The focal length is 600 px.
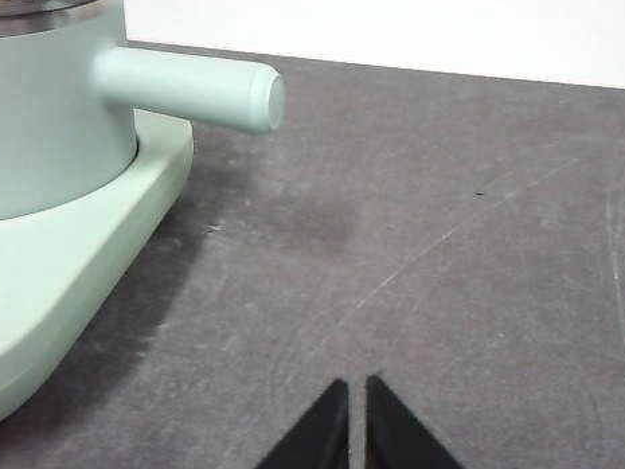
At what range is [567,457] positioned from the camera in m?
0.249

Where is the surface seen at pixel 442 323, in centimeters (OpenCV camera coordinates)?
(7.0, 4.8, 32.0)

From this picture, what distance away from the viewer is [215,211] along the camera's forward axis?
407 millimetres

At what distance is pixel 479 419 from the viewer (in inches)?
10.42

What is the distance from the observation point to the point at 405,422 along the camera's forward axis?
9.8cm

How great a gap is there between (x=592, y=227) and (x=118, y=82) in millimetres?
314

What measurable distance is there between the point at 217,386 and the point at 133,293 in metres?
0.084

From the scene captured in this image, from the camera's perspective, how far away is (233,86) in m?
0.273

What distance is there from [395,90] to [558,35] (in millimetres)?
188

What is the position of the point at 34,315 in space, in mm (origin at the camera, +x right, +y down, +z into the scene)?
(-102, 30, 232)

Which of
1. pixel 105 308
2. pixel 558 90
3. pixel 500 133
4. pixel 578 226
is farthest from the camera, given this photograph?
pixel 558 90

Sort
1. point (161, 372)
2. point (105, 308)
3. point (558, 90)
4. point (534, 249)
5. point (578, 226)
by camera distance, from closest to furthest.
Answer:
point (161, 372) < point (105, 308) < point (534, 249) < point (578, 226) < point (558, 90)

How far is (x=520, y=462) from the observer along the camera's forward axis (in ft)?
0.807

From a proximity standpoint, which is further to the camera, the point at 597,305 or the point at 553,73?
the point at 553,73

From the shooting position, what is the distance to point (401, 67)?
2.270 feet

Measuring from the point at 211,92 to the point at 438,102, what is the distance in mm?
380

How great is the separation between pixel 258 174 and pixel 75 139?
179 mm

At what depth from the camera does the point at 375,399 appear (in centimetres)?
10.8

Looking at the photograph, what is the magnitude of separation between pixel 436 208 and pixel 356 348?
0.159m

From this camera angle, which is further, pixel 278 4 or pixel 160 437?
pixel 278 4

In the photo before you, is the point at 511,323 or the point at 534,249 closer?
the point at 511,323

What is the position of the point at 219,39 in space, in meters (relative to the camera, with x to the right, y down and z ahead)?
(-0.106, -0.224, 0.715)

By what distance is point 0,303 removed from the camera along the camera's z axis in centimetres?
23.7
